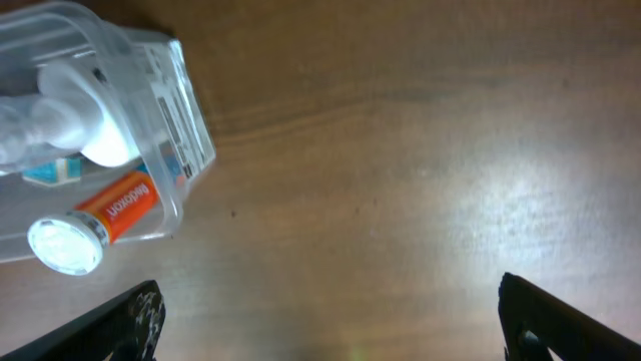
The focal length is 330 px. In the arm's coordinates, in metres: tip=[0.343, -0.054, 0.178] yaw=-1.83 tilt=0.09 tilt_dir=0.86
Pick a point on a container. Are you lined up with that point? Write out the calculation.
Container: pixel (52, 31)
Spot straight below the gripper: (337, 135)
Gap right in the picture ≈ -0.144 m
Gap up in the picture ≈ 0.076 m
Picture right, in the arm's axes = (cos(yaw), sin(yaw)) = (cos(-1.83), sin(-1.83)) = (-0.256, -0.967)
Picture up, in the arm's axes = (-sin(yaw), cos(yaw)) = (0.967, -0.256)
Move = gap right · picture right + gap up · picture up = -0.144 · (-0.256, -0.967) + 0.076 · (0.967, -0.256) = (0.110, 0.120) m
Goal = tip + move = (0.343, -0.054) + (0.110, 0.120) = (0.453, 0.066) m
Distance to move = √(0.110² + 0.120²) = 0.163 m
Lined up (within 0.02 m)? 0.163 ≥ 0.02, so no
